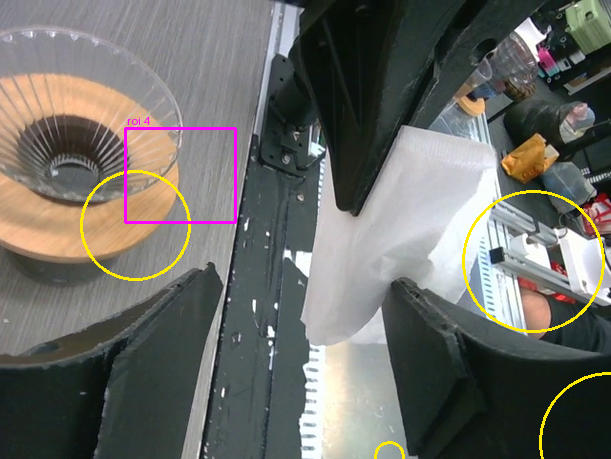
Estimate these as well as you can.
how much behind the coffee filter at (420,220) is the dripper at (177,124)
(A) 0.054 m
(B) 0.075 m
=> B
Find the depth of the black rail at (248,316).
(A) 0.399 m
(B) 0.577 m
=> A
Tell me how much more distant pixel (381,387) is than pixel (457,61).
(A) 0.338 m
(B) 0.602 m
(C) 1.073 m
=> A
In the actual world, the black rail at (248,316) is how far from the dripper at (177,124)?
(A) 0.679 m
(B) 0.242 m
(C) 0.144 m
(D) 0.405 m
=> B
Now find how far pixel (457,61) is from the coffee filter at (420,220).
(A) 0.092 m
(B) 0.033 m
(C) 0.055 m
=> C
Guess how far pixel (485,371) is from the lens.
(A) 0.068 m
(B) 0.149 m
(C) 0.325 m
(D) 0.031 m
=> A
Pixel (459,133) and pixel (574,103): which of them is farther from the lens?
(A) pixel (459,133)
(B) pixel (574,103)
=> B
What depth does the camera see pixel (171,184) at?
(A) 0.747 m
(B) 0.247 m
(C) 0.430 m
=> B
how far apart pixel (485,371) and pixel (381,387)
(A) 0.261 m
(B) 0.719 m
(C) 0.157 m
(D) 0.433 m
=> D
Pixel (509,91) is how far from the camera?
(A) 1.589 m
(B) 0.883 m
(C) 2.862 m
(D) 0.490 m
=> A
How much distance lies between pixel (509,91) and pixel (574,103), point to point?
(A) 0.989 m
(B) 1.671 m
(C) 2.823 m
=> B
